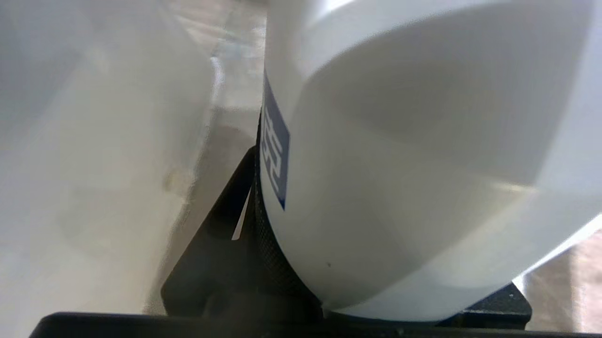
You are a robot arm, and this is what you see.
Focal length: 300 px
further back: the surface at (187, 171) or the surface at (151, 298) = The surface at (187, 171).
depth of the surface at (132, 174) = 20.3 cm.
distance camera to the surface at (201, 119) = 30.0 cm.
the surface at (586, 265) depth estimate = 24.9 cm.
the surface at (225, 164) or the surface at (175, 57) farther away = The surface at (225, 164).
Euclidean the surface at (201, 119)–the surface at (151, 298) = 16.4 cm.
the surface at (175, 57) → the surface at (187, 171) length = 10.0 cm.
